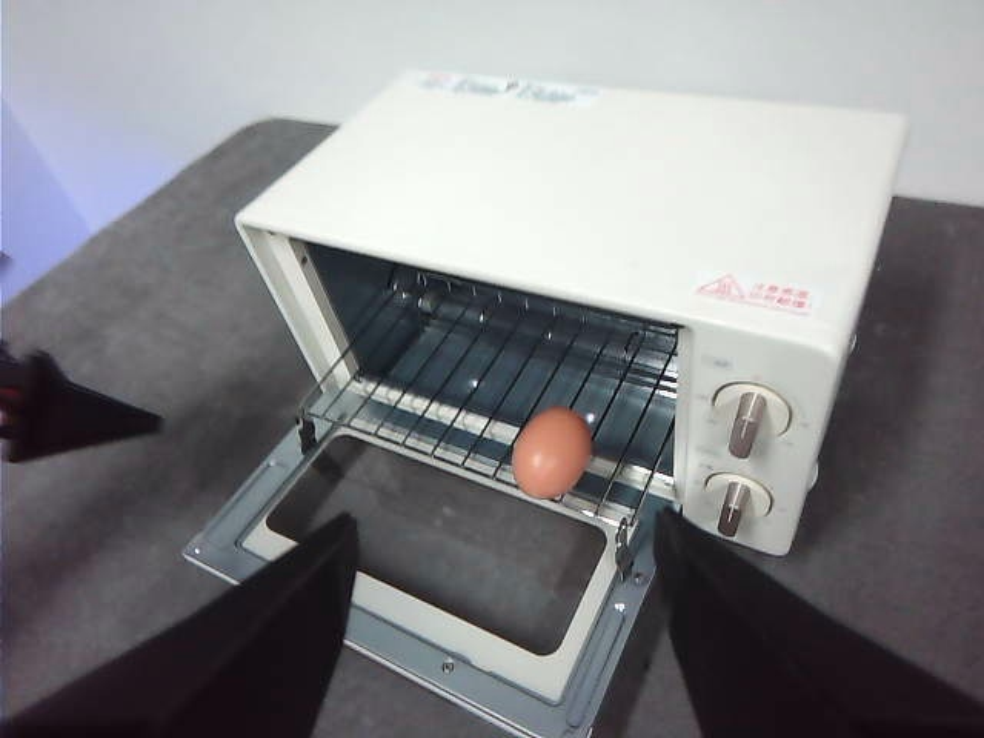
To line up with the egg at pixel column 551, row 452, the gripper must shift right.
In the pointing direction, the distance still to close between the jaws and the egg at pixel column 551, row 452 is 10.2 inches.
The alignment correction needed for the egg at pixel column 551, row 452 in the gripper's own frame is 1.1 inches to the right and 4.9 inches down.
